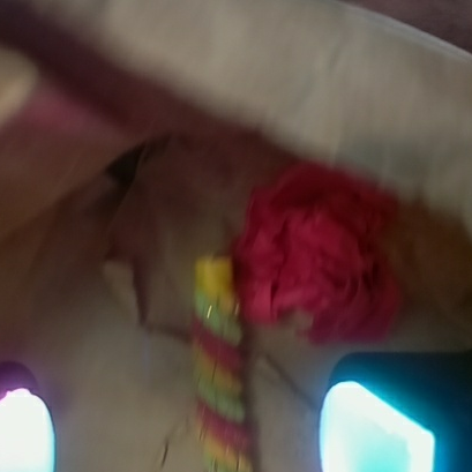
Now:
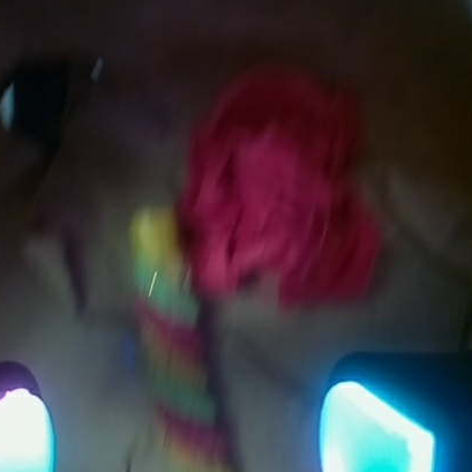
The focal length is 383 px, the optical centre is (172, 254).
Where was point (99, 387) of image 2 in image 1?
[151, 382]
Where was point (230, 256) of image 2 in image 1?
[273, 295]
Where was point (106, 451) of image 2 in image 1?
[151, 434]
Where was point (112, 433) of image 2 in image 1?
[158, 420]
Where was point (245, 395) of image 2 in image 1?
[268, 403]
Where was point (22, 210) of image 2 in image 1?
[102, 231]
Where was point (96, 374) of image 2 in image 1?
[149, 371]
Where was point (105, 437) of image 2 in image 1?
[152, 423]
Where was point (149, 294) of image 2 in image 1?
[207, 317]
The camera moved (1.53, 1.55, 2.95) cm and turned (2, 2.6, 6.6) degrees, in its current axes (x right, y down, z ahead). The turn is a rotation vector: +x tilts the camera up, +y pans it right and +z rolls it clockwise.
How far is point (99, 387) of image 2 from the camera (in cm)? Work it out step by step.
Same point in image 1: (151, 382)
Lens distortion: small
Corrected for the turn = (151, 382) rotated by (-2, -2.6, -6.6) degrees = (149, 400)
Shift in x = 149 − 99 = 50 px
Pixels from centre = 149 − 172 = -23 px
Depth = (focal length × move right − pixels from centre × move ahead) ÷ shift = (383 × 1.53 − (-23) × 2.95) ÷ 50 = (585.99 − (-67.85)) ÷ 50 = 653.84 ÷ 50 = 13.1 cm
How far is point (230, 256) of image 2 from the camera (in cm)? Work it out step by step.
Same point in image 1: (273, 295)
Lens distortion: small
Corrected for the turn = (273, 295) rotated by (-2, -2.6, -6.6) degrees = (260, 297)
Shift in y = 297 − 256 = 41 px
Pixels from centre = 297 − 254 = 43 px
Depth = (focal length × move down − pixels from centre × move ahead) ÷ shift = (383 × 1.55 − 43 × 2.95) ÷ 41 = (593.65 − 126.85) ÷ 41 = 466.8 ÷ 41 = 11.4 cm
